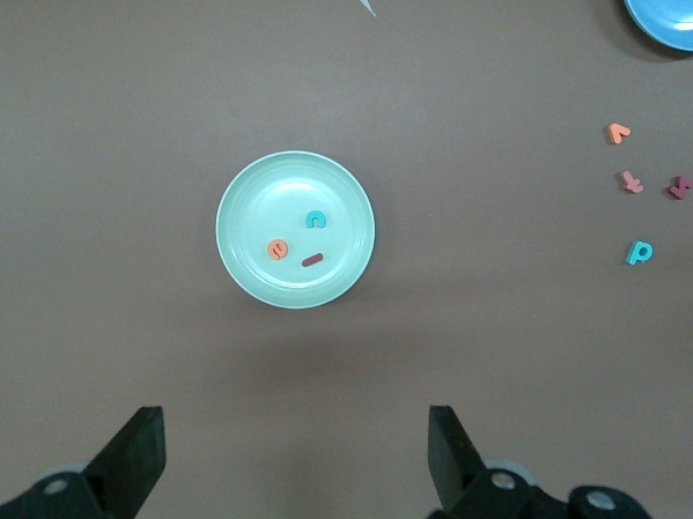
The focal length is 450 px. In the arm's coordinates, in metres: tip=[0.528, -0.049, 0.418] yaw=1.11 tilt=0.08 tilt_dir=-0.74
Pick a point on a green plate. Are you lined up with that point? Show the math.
Green plate: at (278, 198)
Where the gripper would land: (325, 242)
Offset right in the image ≈ -0.058 m
Offset up in the image ≈ 0.057 m
Image right, in the arm's axes = (cos(yaw), sin(yaw)) = (cos(1.11), sin(1.11)) = (0.445, 0.896)
Image up, in the arm's axes = (-sin(yaw), cos(yaw)) = (-0.896, 0.445)
Move = offset right · image right + offset up · image up = -0.058 · (0.445, 0.896) + 0.057 · (-0.896, 0.445) = (-0.077, -0.027) m
Goal = tip + move = (0.528, -0.049) + (-0.077, -0.027) = (0.451, -0.076) m
Distance to move = √((-0.077)² + (-0.027)²) = 0.082 m
Lined up (within 0.02 m)? 0.082 ≥ 0.02, so no
